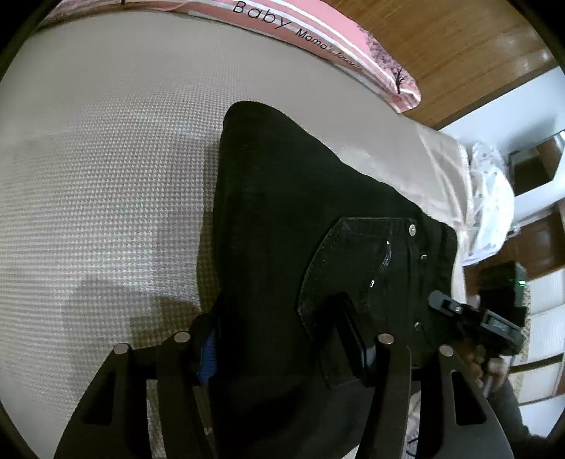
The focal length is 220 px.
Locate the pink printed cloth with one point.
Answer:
(317, 31)

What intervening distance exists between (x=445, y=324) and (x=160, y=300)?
27.4cm

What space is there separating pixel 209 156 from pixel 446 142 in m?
0.994

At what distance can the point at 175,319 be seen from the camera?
10.8 centimetres

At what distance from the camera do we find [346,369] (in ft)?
0.371

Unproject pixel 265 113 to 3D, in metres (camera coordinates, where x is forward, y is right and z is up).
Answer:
(0.126, -0.012, 0.081)

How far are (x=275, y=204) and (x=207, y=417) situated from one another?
137 mm

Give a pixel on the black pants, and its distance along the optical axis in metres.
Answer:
[300,219], 0.123 metres

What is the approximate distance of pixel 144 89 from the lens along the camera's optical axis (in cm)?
12.8

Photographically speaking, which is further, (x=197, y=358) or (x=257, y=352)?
(x=257, y=352)

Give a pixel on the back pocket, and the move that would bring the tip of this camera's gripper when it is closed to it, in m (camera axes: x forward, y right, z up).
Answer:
[353,268], offset (0.007, 0.046, 0.015)

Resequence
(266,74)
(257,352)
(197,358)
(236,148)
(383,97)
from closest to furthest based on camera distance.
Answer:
(197,358), (257,352), (236,148), (266,74), (383,97)

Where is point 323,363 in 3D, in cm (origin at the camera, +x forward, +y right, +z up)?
(11.0, 2.3, -7.3)

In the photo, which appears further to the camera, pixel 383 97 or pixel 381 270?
pixel 383 97

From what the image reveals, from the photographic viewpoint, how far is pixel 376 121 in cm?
34.1

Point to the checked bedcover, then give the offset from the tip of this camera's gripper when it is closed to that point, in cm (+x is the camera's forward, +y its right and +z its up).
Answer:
[105, 211], offset (-3.2, -10.6, 5.1)

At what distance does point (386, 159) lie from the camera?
0.305 metres

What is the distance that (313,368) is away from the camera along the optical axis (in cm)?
10.7

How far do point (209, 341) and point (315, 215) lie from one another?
0.292 ft

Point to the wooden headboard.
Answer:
[459,42]

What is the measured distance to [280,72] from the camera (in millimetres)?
228

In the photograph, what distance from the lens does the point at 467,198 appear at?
682 millimetres
